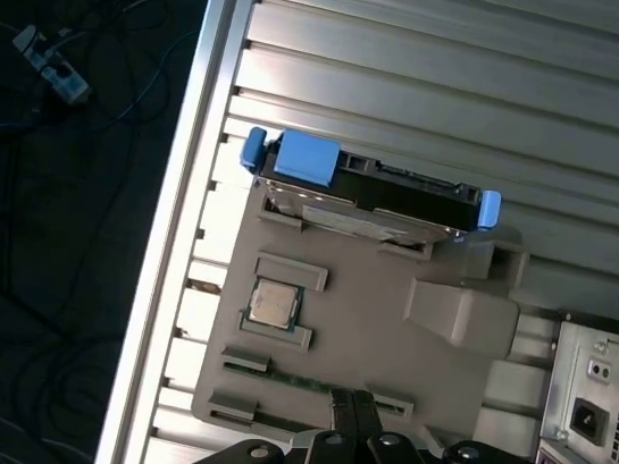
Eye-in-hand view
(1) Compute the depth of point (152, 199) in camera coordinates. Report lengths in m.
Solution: 1.184
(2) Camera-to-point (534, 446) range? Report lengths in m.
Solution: 0.347
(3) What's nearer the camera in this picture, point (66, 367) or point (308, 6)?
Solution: point (308, 6)
